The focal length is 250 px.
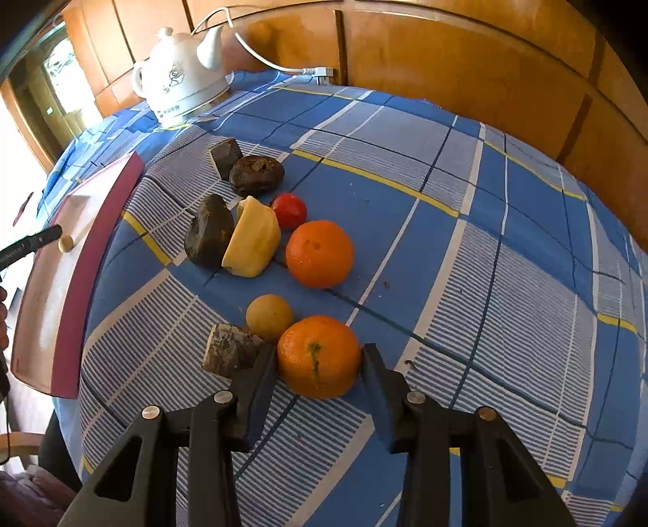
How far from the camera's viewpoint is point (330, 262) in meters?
0.132

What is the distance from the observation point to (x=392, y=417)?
0.068 metres

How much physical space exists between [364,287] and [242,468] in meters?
0.131

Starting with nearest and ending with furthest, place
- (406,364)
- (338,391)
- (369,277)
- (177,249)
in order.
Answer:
(338,391) → (406,364) → (369,277) → (177,249)

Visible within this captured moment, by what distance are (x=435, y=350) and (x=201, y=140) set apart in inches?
12.91

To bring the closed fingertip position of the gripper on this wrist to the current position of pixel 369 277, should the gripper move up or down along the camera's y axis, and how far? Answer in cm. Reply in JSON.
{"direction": "up", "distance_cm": 4.0}

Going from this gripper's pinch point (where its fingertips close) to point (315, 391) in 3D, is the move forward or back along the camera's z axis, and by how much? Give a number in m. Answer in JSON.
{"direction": "back", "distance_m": 0.026}

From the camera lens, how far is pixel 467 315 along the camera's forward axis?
0.137 metres

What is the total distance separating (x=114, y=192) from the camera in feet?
0.636

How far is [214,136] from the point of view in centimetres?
25.2

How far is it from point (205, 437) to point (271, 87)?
1.541 ft

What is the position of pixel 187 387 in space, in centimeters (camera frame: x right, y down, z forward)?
(-8.0, 6.4, 12.8)

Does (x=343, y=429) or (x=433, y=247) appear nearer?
(x=343, y=429)

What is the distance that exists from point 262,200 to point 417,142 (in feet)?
0.568

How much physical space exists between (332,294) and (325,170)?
11.9cm

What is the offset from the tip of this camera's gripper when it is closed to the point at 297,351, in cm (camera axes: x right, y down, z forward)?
(-1.0, -0.7, -2.4)

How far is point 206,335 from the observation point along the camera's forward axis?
0.144 metres

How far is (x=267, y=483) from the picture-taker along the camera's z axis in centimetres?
10.0

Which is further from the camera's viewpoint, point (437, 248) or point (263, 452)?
point (437, 248)

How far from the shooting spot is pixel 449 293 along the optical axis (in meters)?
0.145

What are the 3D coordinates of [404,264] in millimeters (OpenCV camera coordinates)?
(56, -13, 158)

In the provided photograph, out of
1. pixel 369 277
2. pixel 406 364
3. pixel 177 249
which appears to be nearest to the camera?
pixel 406 364

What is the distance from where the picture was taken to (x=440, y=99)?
27.2cm

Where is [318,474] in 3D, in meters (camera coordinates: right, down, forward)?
(-0.001, 0.100, 0.102)

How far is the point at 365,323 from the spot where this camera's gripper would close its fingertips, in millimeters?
32

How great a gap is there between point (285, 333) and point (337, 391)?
0.119 ft
